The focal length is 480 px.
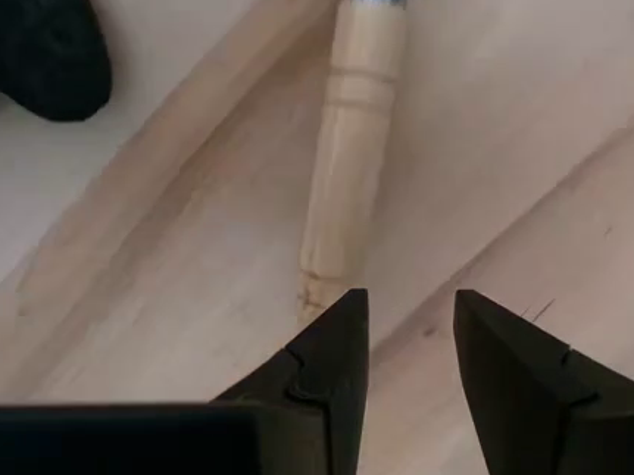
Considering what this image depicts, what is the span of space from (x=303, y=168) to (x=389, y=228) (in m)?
0.031

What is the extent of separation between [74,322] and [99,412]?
12.6 cm

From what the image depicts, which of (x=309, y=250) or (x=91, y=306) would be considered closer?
(x=309, y=250)

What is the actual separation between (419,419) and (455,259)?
6.1 centimetres

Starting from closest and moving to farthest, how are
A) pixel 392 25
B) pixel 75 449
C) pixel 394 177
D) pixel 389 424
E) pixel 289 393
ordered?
1. pixel 75 449
2. pixel 289 393
3. pixel 392 25
4. pixel 394 177
5. pixel 389 424

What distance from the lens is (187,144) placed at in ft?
0.435

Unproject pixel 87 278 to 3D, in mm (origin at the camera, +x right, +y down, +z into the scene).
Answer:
(-66, 12, 146)

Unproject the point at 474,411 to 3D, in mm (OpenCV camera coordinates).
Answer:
(30, 33, 89)

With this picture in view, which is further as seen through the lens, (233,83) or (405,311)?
(405,311)

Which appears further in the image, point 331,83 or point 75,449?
point 331,83

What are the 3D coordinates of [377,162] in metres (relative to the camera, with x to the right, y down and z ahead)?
(0.015, -0.019, 0.119)

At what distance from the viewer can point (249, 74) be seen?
127 millimetres

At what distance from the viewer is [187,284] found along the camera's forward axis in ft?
0.481

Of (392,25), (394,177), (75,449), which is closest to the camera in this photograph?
(75,449)

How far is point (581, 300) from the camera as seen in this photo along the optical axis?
149 millimetres

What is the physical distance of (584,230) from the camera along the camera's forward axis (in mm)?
141

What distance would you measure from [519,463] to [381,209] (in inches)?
3.23

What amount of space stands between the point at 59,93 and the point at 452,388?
14.3 cm

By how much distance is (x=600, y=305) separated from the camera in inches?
5.88

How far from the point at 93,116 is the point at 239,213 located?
4.4cm

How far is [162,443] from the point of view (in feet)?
0.121

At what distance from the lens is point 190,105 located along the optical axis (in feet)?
0.424

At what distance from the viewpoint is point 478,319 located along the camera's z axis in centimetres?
8.4
